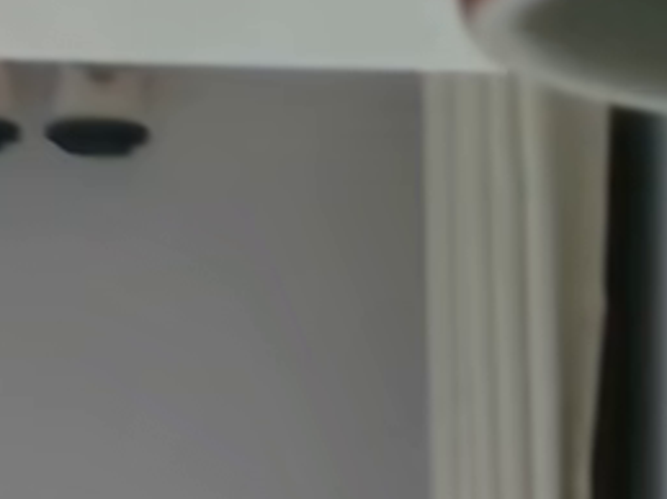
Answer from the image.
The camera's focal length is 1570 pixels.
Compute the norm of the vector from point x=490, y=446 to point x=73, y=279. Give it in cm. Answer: 45.8 cm
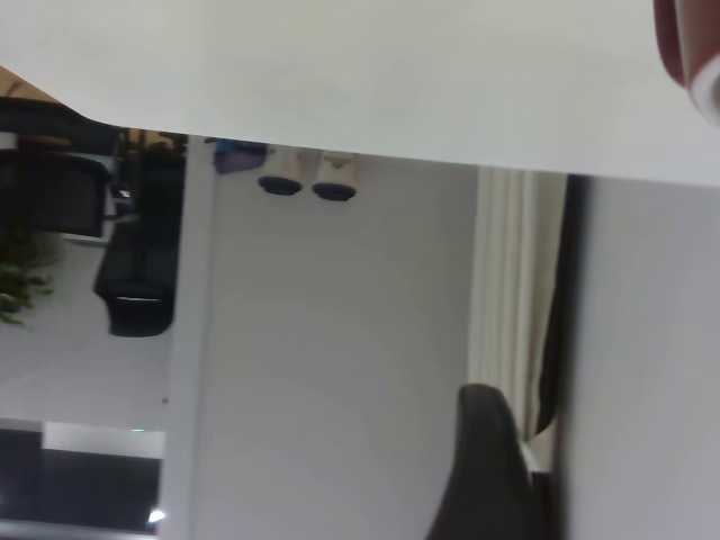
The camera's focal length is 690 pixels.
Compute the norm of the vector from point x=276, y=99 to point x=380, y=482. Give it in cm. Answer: 116.9 cm
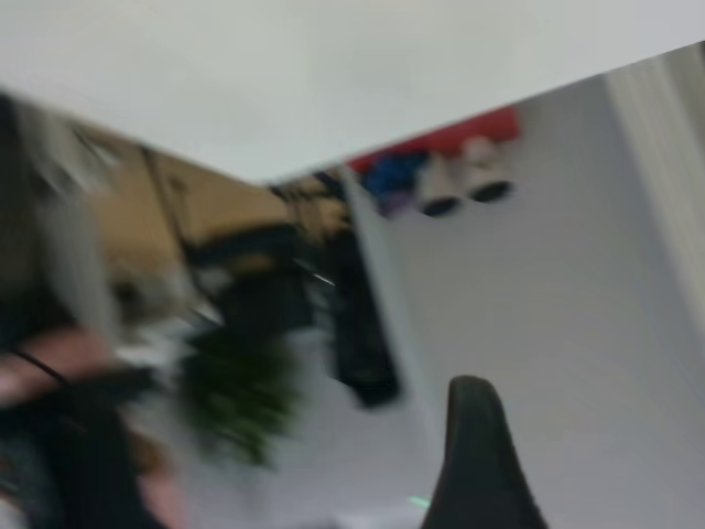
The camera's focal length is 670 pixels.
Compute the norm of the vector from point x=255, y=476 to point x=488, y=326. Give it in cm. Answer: 273.4 cm
